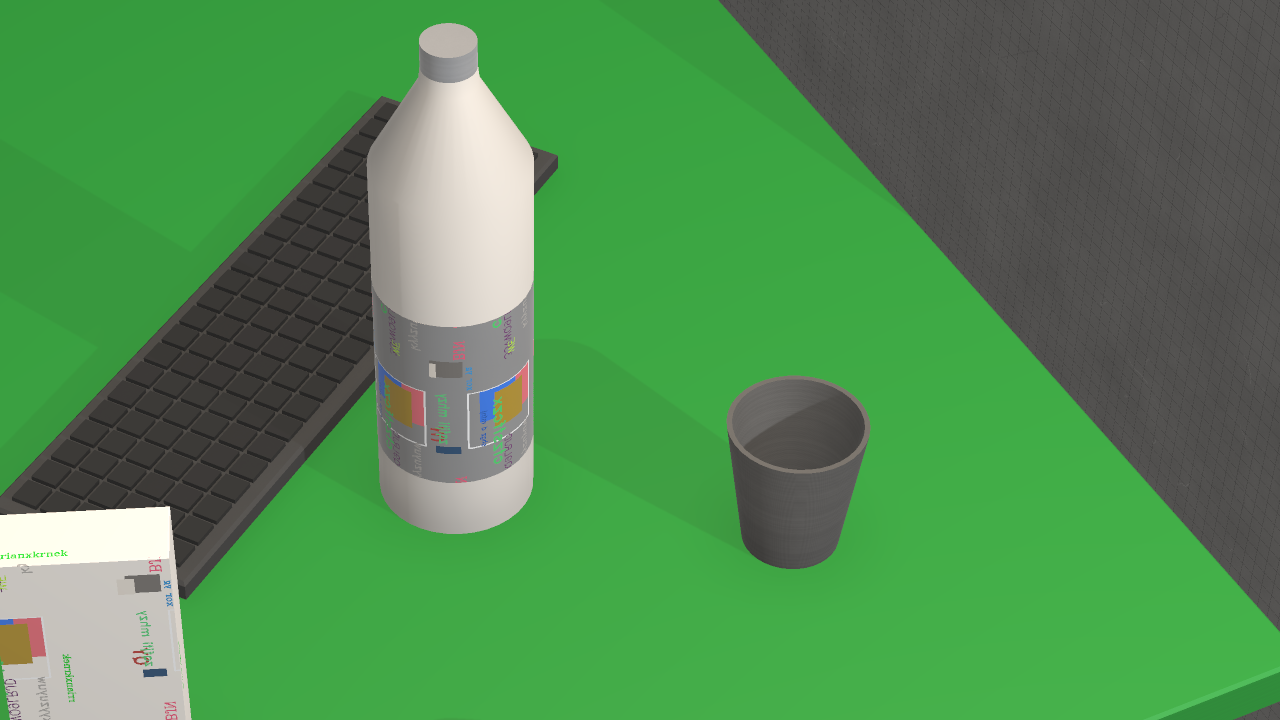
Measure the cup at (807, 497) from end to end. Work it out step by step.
True span ≈ 10.5 cm
Edges: (791, 376), (816, 563)
Apparent span = √((816 - 791)² + (563 - 376)²) = 189 px
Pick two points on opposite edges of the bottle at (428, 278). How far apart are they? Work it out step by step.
True span ≈ 8.6 cm
Edges: (371, 278), (533, 278)
Apparent span = 533 - 371 = 162 px
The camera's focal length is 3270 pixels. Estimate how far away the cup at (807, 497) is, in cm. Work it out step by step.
Depth = focal length · true span / apparent span = 3270 · 10.5 / 189 = 181.7 cm
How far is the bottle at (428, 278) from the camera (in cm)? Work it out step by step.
Depth = focal length · true span / apparent span = 3270 · 8.6 / 162 = 173.6 cm
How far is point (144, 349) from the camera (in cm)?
193.4
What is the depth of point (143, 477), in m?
1.853
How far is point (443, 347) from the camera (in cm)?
175.1
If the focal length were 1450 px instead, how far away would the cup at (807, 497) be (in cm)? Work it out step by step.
Depth = focal length · true span / apparent span = 1450 · 10.5 / 189 = 80.6 cm
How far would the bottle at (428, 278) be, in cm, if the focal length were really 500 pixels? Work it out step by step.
Depth = focal length · true span / apparent span = 500 · 8.6 / 162 = 26.5 cm
